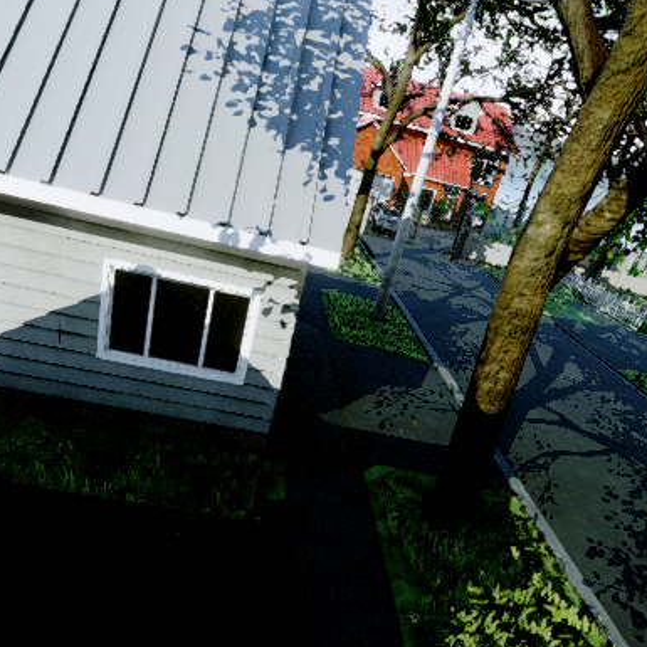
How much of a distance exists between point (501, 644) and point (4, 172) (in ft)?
25.4

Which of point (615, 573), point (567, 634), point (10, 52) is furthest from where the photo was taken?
point (615, 573)

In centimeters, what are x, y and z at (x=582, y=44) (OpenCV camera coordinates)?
(272, -288, 609)

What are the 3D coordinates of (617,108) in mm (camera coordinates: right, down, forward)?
(2821, -2020, 5492)

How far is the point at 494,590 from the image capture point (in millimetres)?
6493

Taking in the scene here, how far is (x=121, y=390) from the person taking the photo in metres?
7.42

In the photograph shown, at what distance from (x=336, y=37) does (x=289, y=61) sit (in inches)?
33.6

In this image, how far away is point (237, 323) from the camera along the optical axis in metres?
7.28

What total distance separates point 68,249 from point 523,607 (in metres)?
7.18

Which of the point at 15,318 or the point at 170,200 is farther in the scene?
the point at 15,318

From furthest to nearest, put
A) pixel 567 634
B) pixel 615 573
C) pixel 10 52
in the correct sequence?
1. pixel 615 573
2. pixel 10 52
3. pixel 567 634

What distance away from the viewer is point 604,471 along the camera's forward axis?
10559mm

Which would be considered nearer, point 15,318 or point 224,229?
point 224,229

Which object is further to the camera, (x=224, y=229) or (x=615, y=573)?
(x=615, y=573)

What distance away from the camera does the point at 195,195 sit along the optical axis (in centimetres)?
640

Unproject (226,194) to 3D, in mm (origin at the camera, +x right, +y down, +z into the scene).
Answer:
(-1135, -1461, 6450)

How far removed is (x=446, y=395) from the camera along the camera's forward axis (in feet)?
39.9

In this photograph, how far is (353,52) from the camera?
8046 millimetres

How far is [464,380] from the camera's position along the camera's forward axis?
13.4 metres

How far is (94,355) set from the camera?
723cm

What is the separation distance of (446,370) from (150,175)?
9.51 m

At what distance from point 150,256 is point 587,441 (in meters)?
9.99

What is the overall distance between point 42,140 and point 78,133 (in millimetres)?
387
